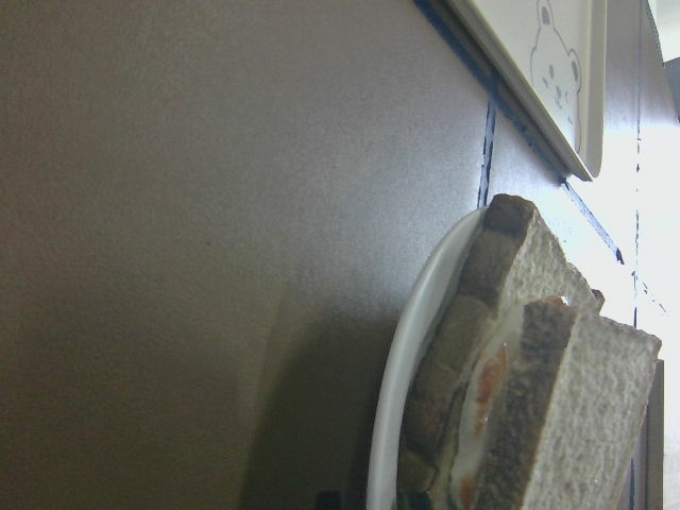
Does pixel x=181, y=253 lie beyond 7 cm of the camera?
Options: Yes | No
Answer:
Yes
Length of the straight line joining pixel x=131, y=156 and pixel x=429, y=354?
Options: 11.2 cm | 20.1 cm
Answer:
11.2 cm
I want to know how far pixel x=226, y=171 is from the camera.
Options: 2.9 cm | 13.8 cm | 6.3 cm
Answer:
13.8 cm
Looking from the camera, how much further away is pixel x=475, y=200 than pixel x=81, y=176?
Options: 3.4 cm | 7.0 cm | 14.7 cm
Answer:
14.7 cm
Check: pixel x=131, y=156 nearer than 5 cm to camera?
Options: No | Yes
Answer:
No
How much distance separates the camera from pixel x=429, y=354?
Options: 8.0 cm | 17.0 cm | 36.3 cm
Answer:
17.0 cm
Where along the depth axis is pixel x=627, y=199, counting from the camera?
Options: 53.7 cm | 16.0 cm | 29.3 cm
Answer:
53.7 cm
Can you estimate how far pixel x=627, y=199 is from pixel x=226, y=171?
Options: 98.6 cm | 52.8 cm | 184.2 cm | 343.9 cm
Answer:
52.8 cm
